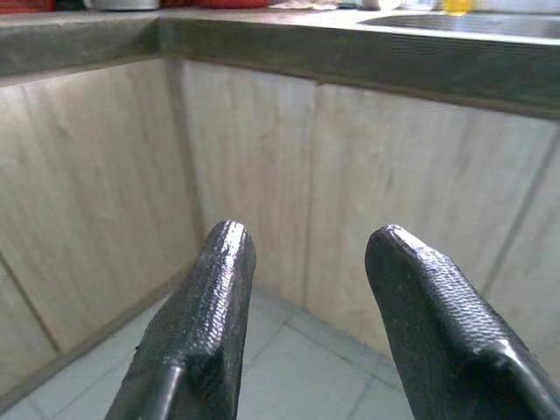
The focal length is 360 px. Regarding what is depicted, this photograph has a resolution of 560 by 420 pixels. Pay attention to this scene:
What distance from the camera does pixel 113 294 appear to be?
96.4 cm

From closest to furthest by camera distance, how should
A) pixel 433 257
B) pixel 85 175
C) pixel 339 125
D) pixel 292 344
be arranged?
pixel 433 257
pixel 339 125
pixel 85 175
pixel 292 344

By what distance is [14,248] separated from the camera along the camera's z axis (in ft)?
2.438

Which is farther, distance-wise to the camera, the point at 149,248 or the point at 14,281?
the point at 149,248

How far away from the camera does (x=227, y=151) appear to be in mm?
919

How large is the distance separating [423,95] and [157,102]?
2.107 ft

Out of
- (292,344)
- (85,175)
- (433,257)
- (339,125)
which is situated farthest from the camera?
(292,344)

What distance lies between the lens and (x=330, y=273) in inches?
35.14

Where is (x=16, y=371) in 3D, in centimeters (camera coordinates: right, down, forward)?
(-61.8, 39.0, 83.3)

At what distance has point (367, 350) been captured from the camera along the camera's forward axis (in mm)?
942

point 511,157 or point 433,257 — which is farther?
point 511,157

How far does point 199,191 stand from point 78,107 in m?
0.412

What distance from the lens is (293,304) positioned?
1.064 metres

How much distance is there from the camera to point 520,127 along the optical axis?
493mm

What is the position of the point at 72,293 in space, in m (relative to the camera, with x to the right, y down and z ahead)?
(-0.512, 0.217, 0.873)

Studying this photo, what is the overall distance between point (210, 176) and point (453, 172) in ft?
2.133

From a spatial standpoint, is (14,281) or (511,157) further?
(14,281)

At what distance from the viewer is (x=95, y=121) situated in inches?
31.20

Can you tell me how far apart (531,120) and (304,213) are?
1.591 ft

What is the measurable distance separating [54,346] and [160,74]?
28.69 inches

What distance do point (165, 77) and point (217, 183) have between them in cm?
30.6

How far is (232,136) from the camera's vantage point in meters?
0.881

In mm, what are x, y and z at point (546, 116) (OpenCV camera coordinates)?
(355, -118, 466)
